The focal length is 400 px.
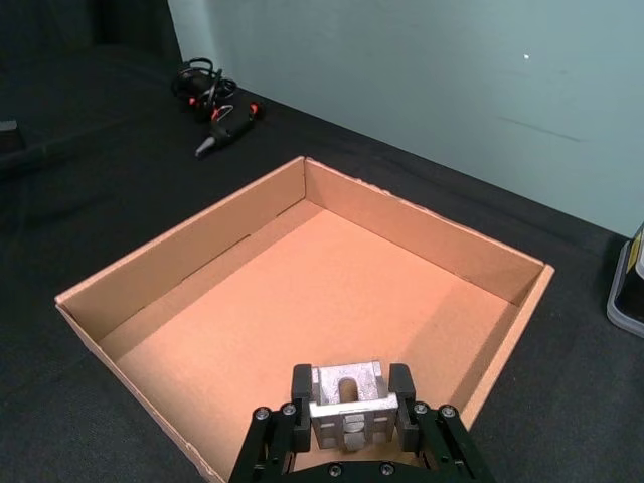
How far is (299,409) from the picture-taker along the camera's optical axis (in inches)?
5.52

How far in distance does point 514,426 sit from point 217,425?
6.02 inches

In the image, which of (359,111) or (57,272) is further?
(359,111)

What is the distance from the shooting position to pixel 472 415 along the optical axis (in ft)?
0.542

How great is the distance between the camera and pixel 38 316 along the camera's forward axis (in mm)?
251

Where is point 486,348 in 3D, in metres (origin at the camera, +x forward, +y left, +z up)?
(0.236, -0.099, -0.064)

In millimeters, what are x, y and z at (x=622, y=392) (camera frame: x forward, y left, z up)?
(218, -167, -84)

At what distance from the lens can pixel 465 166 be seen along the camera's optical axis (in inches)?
26.94

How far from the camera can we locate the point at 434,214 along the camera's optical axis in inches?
10.70

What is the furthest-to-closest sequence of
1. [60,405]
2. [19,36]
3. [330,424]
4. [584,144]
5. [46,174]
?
[19,36] → [584,144] → [46,174] → [60,405] → [330,424]

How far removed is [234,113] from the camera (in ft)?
1.406

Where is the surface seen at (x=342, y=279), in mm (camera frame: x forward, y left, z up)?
(276, -15, -26)

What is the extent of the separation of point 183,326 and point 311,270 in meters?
0.093

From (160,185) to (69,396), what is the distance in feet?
0.666

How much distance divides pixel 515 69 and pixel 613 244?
34.7 cm

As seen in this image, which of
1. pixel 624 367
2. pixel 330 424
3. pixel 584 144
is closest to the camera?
pixel 330 424

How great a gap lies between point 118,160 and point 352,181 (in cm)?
24.7

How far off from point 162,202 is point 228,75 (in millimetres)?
781

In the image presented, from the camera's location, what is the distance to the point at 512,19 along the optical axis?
526mm

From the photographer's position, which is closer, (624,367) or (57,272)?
(624,367)

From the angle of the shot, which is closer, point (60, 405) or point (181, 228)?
point (60, 405)

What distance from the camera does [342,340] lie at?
0.239 m

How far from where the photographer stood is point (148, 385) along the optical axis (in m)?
0.216
